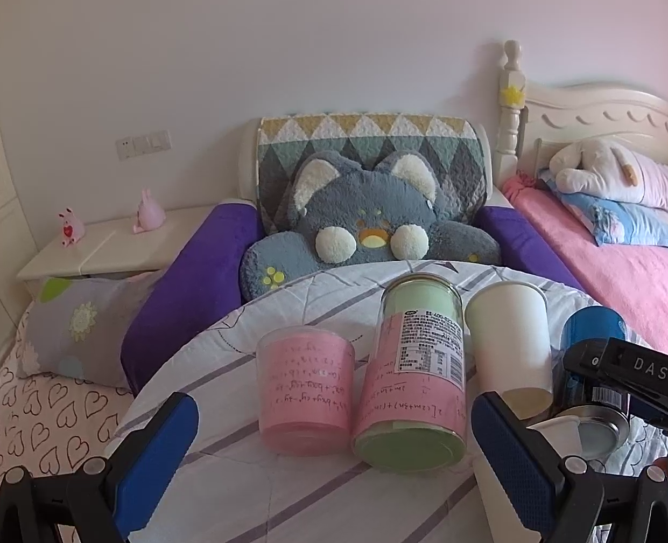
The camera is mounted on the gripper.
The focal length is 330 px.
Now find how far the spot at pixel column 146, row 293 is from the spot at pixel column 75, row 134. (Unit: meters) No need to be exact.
0.91 m
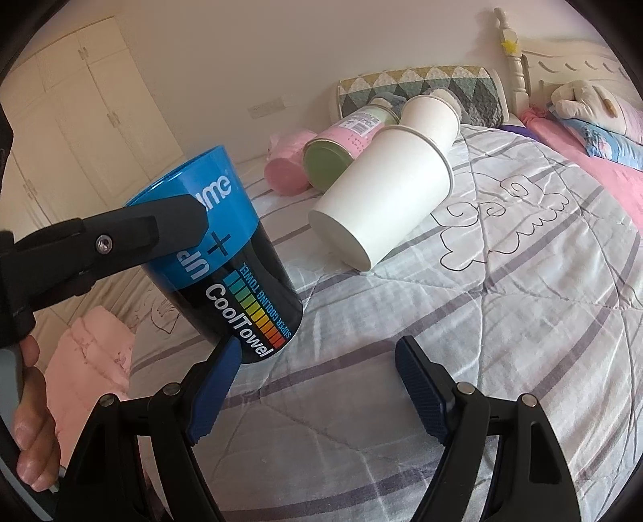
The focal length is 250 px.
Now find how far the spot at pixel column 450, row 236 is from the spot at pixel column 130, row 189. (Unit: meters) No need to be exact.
1.94 m
